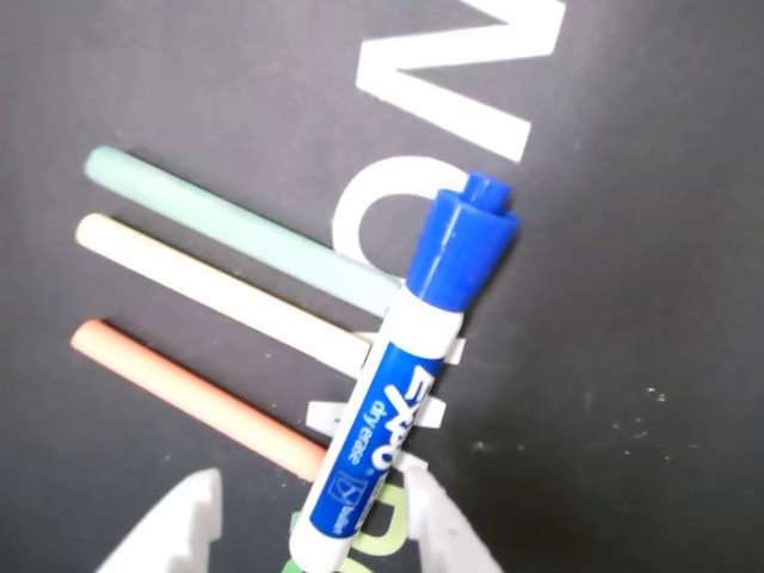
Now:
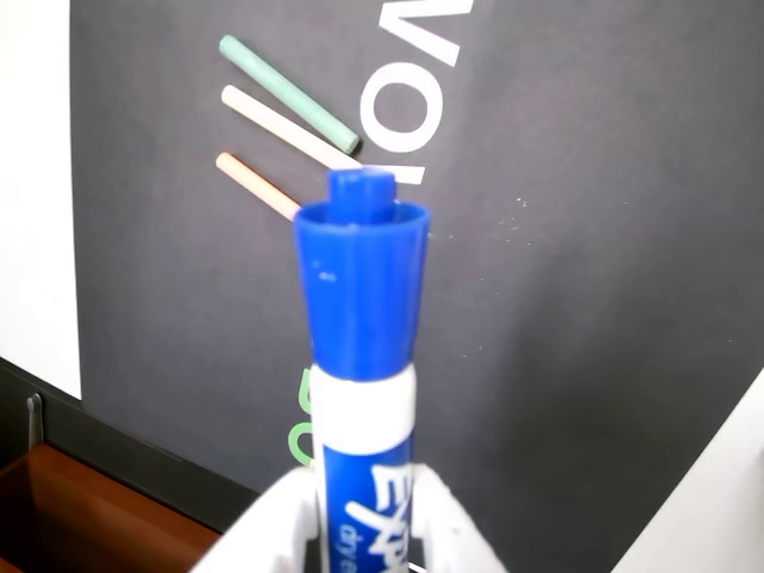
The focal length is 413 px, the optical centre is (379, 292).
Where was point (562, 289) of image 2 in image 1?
[720, 520]
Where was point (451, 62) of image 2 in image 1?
[514, 154]
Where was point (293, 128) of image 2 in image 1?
[207, 282]
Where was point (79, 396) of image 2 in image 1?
out of view
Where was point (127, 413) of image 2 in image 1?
out of view
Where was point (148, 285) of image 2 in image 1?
[16, 502]
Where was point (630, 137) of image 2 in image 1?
out of view
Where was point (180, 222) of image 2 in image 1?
[40, 421]
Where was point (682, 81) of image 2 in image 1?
out of view
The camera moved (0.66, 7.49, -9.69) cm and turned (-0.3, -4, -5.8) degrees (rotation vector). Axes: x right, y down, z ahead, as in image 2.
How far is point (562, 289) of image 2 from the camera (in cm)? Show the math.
Match in image 1: (720, 520)
Lens distortion: small
Without the rotation = (720, 520) rotated by (0.3, 4, 5.8) degrees = (743, 568)
Parallax in y = 568 - 289 = 279 px
Pixels from centre = 568 - 292 = 276 px
Depth = (focal length × move down - pixels from centre × move ahead) / parallax = (413 × 7.49 - 276 × (-9.69)) / 279 = (3093.37 - (-2674.44)) / 279 = 5767.81 / 279 = 20.7 cm
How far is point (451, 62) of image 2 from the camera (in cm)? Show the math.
Match in image 1: (514, 154)
Lens distortion: small
Without the rotation = (514, 154) rotated by (0.3, 4, 5.8) degrees = (561, 164)
Parallax in x = 561 - 451 = 110 px
Pixels from centre = 561 - 379 = 182 px
Depth = (focal length × move right - pixels from centre × move ahead) / parallax = (413 × 0.66 - 182 × (-9.69)) / 110 = (272.58 - (-1763.58)) / 110 = 2036.16 / 110 = 18.5 cm
